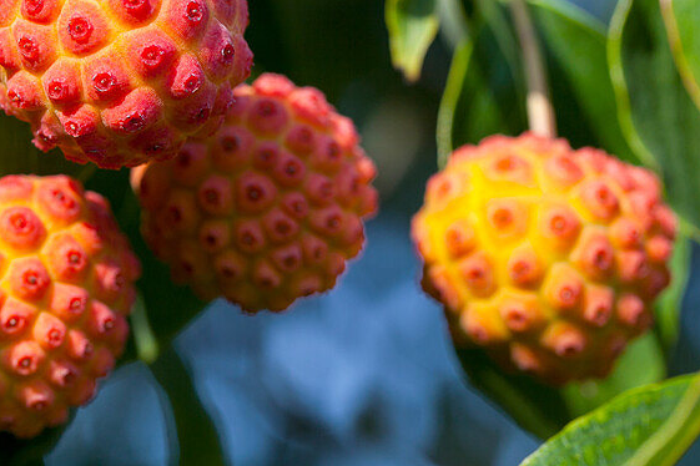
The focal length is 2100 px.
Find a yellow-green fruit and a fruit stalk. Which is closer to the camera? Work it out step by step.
Yellow-green fruit: pixel (544, 252), depth ≈ 17.4 cm
Fruit stalk: pixel (515, 1), depth ≈ 19.6 cm
Compare the depths: 17.4 < 19.6
Answer: yellow-green fruit
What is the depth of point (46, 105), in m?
0.148
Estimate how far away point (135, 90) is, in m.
0.145
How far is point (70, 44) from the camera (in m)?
0.146
